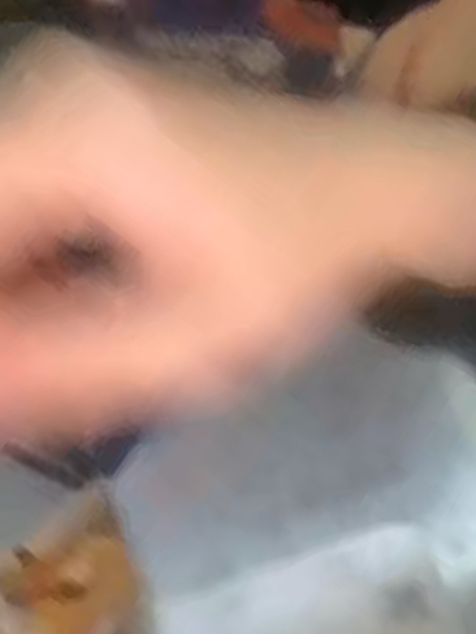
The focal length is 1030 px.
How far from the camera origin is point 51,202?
0.666 feet

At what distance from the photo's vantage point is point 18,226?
0.665 feet

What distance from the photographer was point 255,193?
0.738 ft

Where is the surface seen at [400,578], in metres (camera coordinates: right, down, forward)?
(0.084, 0.134, 0.540)

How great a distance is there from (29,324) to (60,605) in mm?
371

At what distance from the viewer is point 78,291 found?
20.7 centimetres

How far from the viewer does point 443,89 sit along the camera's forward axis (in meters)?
0.504

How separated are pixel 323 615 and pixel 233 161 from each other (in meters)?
0.370

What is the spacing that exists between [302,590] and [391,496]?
0.072 meters

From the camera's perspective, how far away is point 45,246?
0.204 m

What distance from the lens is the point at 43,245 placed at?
0.670 feet

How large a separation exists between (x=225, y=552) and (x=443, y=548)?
121 millimetres

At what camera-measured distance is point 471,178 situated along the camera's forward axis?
25.8 cm

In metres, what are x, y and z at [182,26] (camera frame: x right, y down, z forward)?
(-0.035, -0.184, 0.644)

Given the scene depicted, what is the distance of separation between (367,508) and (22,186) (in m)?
0.413

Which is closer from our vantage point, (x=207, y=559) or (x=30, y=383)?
(x=30, y=383)

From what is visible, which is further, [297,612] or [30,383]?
[297,612]

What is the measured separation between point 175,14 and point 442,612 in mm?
384

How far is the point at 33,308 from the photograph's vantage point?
206 mm

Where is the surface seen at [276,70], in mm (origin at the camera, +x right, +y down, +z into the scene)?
(24, -155, 639)
